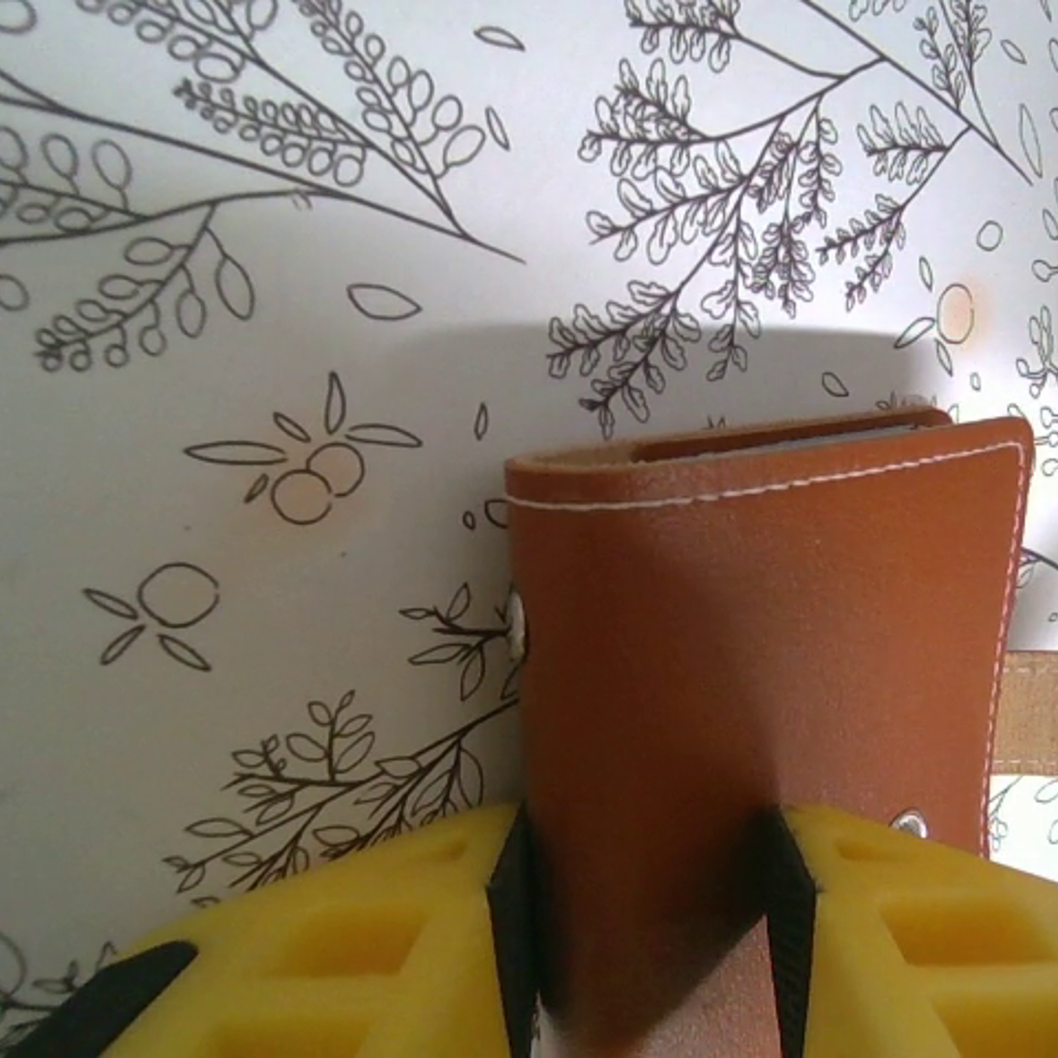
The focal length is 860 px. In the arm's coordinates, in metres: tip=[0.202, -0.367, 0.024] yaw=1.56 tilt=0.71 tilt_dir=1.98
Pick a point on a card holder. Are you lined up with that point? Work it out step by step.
Card holder: at (772, 640)
Going straight down, the gripper lands at: (652, 844)
Error right in the picture ≈ 0.010 m
Error up in the picture ≈ 0.024 m
Picture right, in the arm's axes = (cos(yaw), sin(yaw)) = (cos(1.56), sin(1.56)) = (0.011, 1.000)
Picture up, in the arm's axes = (-sin(yaw), cos(yaw)) = (-1.000, 0.011)
Move = error right × picture right + error up × picture up = 0.010 × (0.011, 1.000) + 0.024 × (-1.000, 0.011) = (-0.024, 0.010) m
New position = tip + move = (0.202, -0.367) + (-0.024, 0.010) = (0.178, -0.357) m
Distance to move = √((-0.024)² + 0.010²) = 0.026 m
Lined up (within 0.02 m)? 0.026 ≥ 0.02, so no
